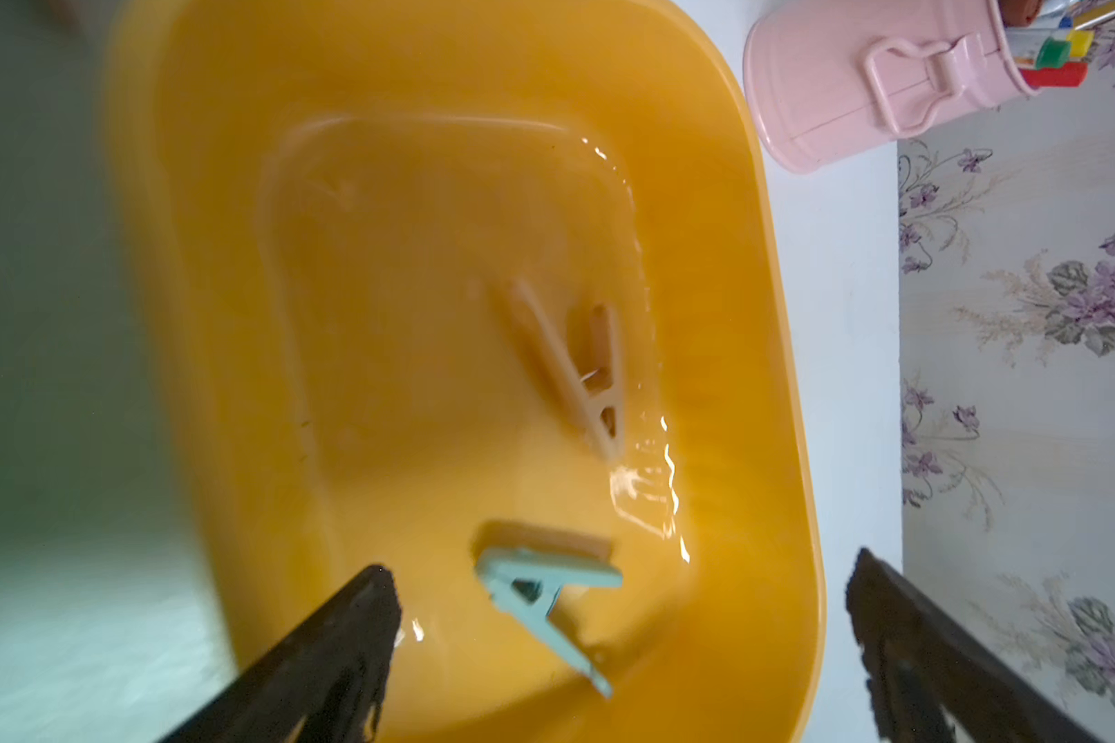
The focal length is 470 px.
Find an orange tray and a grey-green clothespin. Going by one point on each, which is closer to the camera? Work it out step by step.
Orange tray: pixel (184, 273), depth ≈ 8.0 cm
Grey-green clothespin: pixel (543, 596), depth ≈ 16.7 cm
Compare the depths: 8.0 < 16.7
Closer: orange tray
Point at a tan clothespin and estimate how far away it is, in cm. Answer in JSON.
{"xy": [603, 397], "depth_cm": 19.1}
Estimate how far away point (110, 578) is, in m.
0.11
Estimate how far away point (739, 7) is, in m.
0.27
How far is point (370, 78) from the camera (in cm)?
13.3
